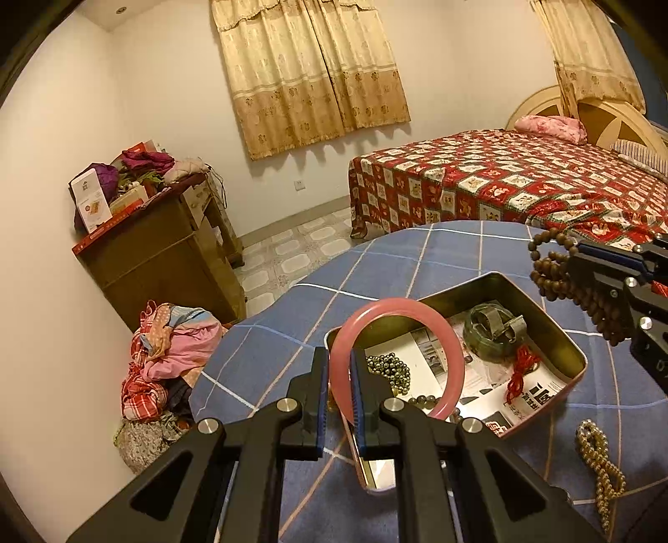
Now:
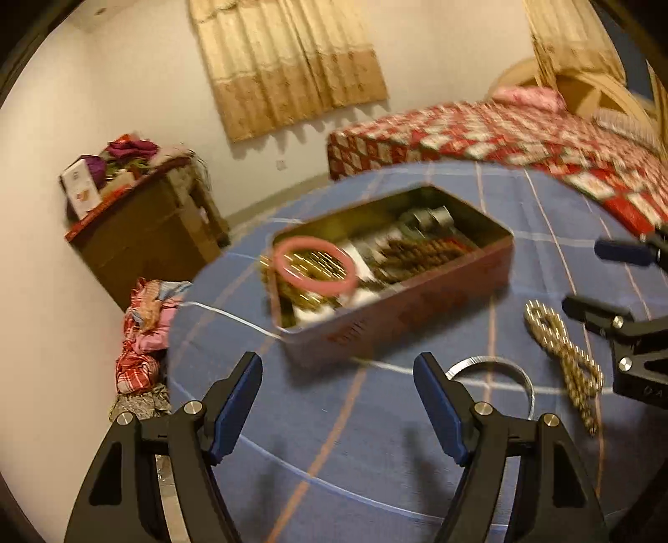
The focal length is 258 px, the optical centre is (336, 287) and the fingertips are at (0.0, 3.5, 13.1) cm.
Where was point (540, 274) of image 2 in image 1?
[592, 381]
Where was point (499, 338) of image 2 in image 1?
[553, 463]
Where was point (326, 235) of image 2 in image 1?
[384, 326]
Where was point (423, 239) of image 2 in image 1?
[490, 344]
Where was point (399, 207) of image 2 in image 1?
[462, 294]
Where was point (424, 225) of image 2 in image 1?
[495, 329]
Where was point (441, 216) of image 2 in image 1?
[516, 323]
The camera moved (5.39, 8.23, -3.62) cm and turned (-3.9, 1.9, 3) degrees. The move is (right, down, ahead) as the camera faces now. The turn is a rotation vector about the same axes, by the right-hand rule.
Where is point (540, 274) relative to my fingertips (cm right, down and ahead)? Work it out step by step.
Match in image 1: (592, 381)
Lens distortion: too large to triangulate
Depth by eye: about 18.9 cm
Right of the camera: about 19.4 cm
Down from the camera: about -1.3 cm
Offset = (right, down, depth) - fingertips = (19.4, -1.3, 18.9) - (0.0, 3.5, 13.1) = (19.4, -4.8, 5.8) cm
Would closing now pinch that exact spot? no
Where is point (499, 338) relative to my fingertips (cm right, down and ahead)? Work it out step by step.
Match in image 1: (553, 463)
Lens distortion: too large to triangulate
Depth by eye: about 16.2 cm
Right of the camera: about 12.2 cm
Down from the camera: about 3.8 cm
Offset = (right, down, depth) - fingertips = (12.2, 3.8, 16.2) - (0.0, 3.5, 13.1) = (12.2, 0.3, 3.1) cm
Would closing now pinch that exact spot? no
